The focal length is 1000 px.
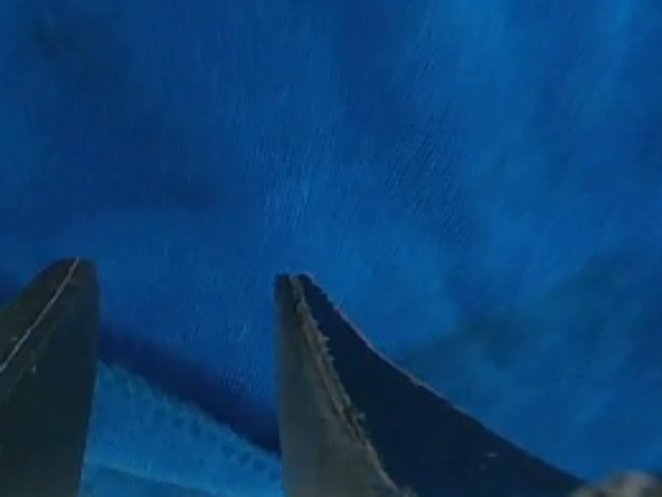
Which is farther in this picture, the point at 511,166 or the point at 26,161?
the point at 511,166

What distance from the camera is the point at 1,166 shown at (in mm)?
171

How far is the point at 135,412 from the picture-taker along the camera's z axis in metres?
0.21

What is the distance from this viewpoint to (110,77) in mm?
170

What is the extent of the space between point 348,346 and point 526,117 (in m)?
0.11

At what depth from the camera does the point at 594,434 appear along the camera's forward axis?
263 millimetres

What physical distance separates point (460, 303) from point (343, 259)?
0.03 metres

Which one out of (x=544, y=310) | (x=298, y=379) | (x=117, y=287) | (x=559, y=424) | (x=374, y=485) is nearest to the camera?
(x=374, y=485)

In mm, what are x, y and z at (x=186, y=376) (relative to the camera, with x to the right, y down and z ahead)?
(-30, 27, 209)

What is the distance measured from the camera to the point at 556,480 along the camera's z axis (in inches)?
3.10

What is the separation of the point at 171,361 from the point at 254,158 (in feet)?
0.16

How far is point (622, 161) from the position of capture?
220 millimetres

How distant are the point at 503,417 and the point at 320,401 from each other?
16.1cm

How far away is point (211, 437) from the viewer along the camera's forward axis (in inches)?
8.65

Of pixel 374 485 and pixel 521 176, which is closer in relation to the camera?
pixel 374 485

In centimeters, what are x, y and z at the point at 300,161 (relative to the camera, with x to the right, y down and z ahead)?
(-0.6, -1.7, 19.1)

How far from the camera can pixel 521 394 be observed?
0.25 metres

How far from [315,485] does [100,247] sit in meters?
0.11

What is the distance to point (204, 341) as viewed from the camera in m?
0.21

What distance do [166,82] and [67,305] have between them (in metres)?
0.06

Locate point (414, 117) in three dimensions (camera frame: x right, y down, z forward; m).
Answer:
(0.016, -0.025, 0.196)

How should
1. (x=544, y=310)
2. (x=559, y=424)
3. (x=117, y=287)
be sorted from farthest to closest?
(x=559, y=424) > (x=544, y=310) > (x=117, y=287)

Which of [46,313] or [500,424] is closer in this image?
[46,313]
